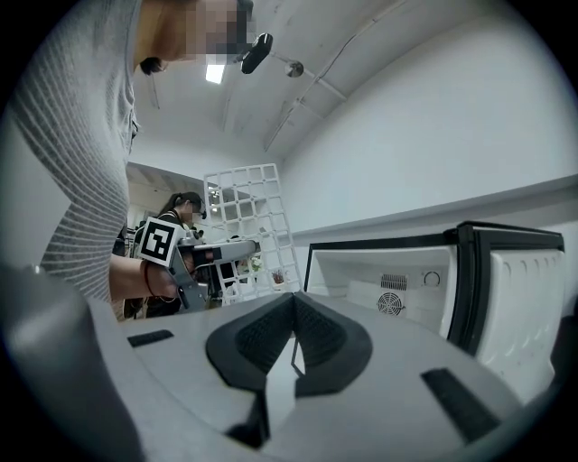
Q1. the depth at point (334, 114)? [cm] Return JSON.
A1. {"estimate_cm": 150.0}

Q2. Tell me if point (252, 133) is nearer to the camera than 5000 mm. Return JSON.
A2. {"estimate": true}

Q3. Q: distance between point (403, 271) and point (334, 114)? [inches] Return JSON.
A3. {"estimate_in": 81.2}

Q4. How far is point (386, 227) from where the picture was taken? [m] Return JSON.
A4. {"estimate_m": 0.861}

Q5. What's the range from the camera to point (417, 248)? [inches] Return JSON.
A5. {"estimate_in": 7.6}

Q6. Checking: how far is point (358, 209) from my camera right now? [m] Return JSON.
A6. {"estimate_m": 1.004}

